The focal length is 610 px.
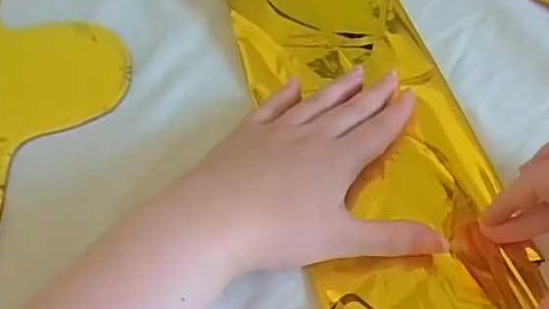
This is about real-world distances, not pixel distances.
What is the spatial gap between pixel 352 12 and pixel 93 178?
0.209 meters

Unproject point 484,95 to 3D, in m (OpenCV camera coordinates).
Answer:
(0.138, -0.040, 0.391)

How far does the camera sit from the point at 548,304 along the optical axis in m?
0.282

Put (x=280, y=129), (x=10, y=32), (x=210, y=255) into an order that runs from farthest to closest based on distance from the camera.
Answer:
(x=10, y=32)
(x=280, y=129)
(x=210, y=255)

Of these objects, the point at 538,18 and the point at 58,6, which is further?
the point at 58,6

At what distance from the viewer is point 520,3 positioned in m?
0.445

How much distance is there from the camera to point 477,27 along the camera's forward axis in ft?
1.419

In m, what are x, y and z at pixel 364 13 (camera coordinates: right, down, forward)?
(0.066, -0.101, 0.449)

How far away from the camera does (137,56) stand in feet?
1.449

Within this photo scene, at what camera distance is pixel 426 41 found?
42.7 centimetres

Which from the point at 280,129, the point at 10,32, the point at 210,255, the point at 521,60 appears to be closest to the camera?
the point at 210,255

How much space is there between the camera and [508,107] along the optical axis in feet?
1.259

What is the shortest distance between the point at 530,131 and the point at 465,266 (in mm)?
113

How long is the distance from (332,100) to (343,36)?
0.072m

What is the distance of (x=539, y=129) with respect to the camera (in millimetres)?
370

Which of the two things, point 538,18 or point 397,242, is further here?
point 538,18

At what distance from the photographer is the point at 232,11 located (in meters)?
0.456

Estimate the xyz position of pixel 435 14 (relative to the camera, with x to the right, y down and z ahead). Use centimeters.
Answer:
(11.8, -10.3, 44.7)

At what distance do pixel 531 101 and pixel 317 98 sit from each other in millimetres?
142

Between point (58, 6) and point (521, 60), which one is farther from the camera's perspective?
point (58, 6)

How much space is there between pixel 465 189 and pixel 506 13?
0.554ft

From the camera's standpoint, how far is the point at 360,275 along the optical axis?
32.0 centimetres

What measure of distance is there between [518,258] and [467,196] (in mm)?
48
